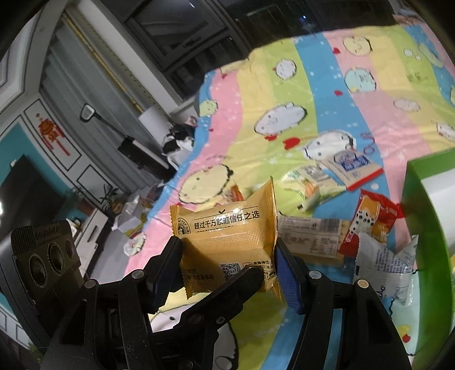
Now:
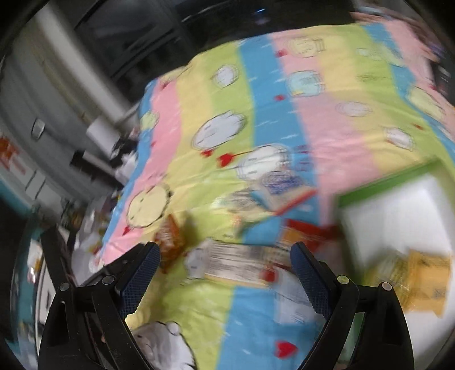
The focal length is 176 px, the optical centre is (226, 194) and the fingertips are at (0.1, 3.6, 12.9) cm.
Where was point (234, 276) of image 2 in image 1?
[305, 250]
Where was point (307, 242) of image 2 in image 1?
[384, 213]
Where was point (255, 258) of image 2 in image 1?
[330, 231]
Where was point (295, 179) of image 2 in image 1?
[363, 159]
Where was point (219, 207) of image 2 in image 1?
[292, 180]
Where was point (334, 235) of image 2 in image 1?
[403, 213]
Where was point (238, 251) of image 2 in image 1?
[311, 224]
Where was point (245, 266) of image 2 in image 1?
[318, 239]
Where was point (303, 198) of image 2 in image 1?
[372, 176]
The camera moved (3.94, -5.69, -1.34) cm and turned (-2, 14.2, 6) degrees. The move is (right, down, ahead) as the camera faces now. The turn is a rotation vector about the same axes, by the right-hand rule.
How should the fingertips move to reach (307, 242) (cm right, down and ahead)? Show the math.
Match in image 1: (384, 213)
Lens distortion: too large to triangulate
Depth ≈ 18.4 cm
Right of the camera ≈ 9.5 cm
Down from the camera ≈ 5.6 cm
Offset = (right, down, depth) - fingertips = (9.5, 5.6, 18.4) - (0.1, 3.6, 12.9) = (9.4, 2.0, 5.5) cm
Would the fingertips close on that exact spot? no
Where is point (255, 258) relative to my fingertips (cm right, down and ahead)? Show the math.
Match in image 1: (330, 231)
Lens distortion: significant, but it mostly cancels in the depth
With the camera's turn undone = (330, 231) rotated by (2, -14.2, -6) degrees = (280, 213)
Shift in y = 213 - 258 = -45 px
Pixels from centre = 213 - 194 = 19 px
Depth = (focal length * move down - pixels from centre * move ahead) / shift = (176 * (-5.69) - 19 * (-1.34)) / (-45) = (-1001.44 - (-25.46)) / (-45) = -975.98 / (-45) = 21.7 cm
Right of the camera ≈ 3.9 cm
Down from the camera ≈ 8.3 cm
Offset = (right, down, depth) - fingertips = (3.9, 8.3, 21.7) - (0.1, 3.6, 12.9) = (3.8, 4.7, 8.8) cm
Would the fingertips close on that exact spot? no
